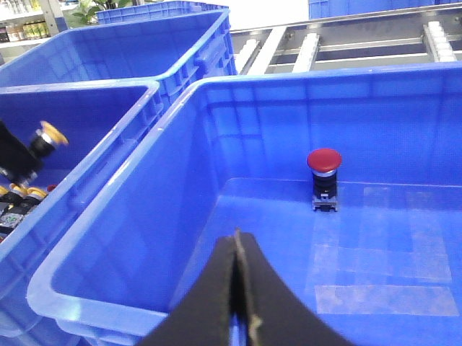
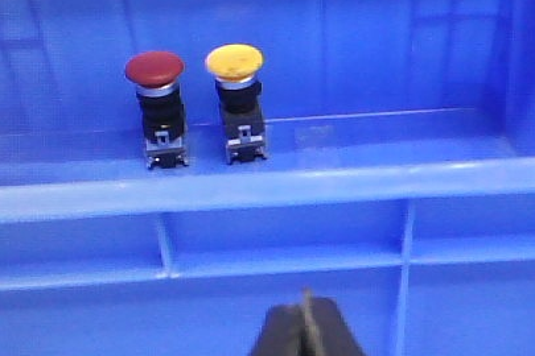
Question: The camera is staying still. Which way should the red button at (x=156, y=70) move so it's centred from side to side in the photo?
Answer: Right

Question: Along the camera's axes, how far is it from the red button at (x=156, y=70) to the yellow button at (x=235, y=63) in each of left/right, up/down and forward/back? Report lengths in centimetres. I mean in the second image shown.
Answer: 5.3 centimetres right, 0.4 centimetres up, 0.1 centimetres back

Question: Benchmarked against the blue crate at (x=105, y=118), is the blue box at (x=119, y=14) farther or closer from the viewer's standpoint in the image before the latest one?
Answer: Farther

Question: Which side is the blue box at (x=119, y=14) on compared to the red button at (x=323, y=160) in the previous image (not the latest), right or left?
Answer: Left

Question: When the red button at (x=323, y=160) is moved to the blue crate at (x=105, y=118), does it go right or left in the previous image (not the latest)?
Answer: Left

